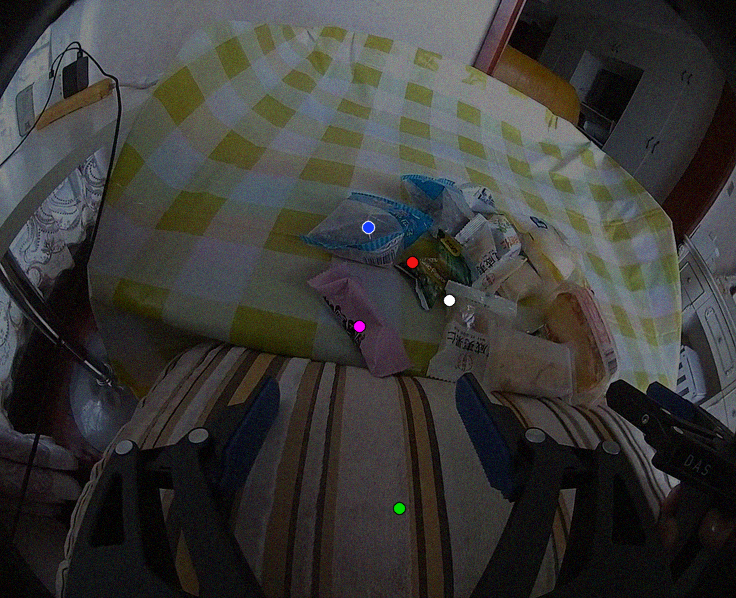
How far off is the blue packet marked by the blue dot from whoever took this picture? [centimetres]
19.4 cm
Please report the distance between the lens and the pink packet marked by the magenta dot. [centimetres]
18.2 cm
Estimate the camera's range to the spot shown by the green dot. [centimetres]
8.7 cm
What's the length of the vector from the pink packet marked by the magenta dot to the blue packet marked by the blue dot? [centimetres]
7.0 cm
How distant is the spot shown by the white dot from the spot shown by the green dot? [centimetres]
15.8 cm
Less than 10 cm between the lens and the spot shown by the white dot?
no
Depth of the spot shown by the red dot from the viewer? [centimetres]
21.9 cm
